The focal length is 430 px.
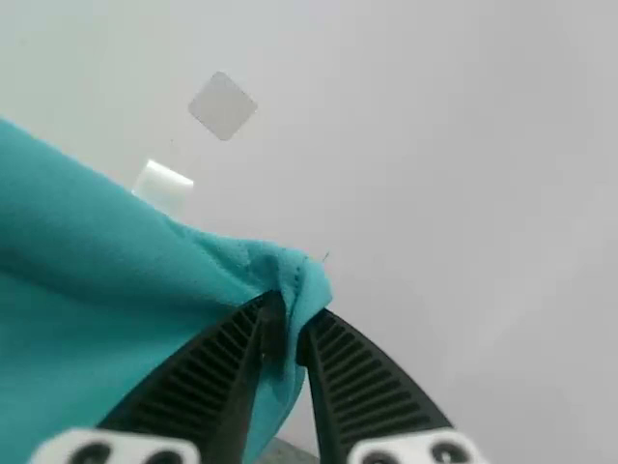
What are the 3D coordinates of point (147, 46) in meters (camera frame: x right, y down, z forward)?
(-0.213, -0.231, 0.544)

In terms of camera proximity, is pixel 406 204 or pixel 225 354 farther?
pixel 406 204

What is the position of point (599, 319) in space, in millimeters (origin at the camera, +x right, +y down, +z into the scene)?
(426, 132, 663)

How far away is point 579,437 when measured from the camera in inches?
28.20

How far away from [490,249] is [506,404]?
0.26 m

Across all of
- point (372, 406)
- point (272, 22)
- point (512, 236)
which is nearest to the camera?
point (372, 406)

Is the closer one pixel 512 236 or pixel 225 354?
pixel 225 354

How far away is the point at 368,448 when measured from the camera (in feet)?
0.25

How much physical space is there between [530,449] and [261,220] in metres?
0.58

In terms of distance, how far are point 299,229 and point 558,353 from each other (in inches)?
17.56

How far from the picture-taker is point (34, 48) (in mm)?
538

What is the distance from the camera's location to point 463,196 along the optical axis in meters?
0.61

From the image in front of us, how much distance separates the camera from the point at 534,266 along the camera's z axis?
25.10 inches

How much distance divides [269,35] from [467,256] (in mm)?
403

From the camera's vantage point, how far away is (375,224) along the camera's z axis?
612mm

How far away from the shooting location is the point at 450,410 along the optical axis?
0.69 meters

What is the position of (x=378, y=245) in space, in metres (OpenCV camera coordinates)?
(0.085, 0.018, 0.620)

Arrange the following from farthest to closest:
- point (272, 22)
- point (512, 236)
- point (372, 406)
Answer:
1. point (512, 236)
2. point (272, 22)
3. point (372, 406)

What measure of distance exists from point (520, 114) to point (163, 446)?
61.6cm

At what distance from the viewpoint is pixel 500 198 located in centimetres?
60.8

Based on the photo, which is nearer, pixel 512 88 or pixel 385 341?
pixel 512 88

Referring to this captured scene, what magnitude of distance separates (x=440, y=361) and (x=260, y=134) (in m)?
0.43

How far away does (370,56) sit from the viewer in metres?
0.56
